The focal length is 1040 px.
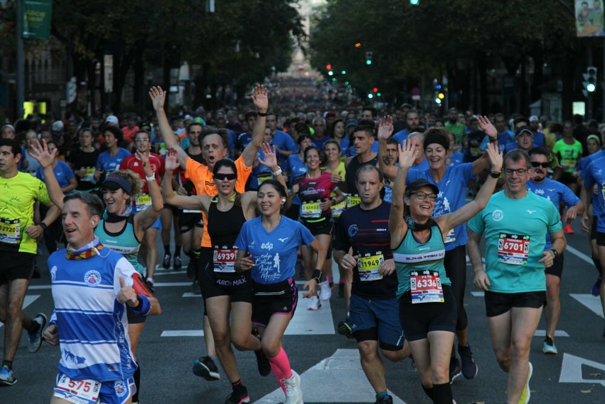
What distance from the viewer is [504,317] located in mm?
7305

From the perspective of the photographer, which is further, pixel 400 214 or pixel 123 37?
pixel 123 37

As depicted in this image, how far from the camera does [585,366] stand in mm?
9008

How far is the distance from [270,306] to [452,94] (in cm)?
5971

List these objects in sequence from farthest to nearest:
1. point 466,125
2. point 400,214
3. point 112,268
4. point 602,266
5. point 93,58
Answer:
point 93,58, point 466,125, point 602,266, point 400,214, point 112,268

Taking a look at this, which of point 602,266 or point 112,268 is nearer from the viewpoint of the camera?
point 112,268

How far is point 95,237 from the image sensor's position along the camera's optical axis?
566 cm

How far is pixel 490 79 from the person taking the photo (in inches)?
3078

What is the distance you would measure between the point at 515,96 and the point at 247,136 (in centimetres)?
3627

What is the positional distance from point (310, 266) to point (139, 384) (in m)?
4.83

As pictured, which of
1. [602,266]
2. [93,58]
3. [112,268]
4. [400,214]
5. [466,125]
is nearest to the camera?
[112,268]

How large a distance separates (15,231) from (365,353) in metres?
3.29

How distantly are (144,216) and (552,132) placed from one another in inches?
604

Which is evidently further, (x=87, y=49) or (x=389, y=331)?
(x=87, y=49)

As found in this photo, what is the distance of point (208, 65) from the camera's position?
197 ft

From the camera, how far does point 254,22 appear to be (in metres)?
46.3

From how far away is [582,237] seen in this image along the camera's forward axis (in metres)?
18.0

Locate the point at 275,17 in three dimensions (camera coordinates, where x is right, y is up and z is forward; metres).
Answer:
(-1.21, 8.27, 46.66)

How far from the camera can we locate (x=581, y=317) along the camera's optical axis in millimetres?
11336

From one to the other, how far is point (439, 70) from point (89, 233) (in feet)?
197

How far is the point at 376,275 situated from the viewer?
7.52 m

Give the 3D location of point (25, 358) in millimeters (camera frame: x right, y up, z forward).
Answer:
(-2544, -1440, 9570)

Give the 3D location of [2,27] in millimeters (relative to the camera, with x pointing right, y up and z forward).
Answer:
(-8953, 5204, 31094)
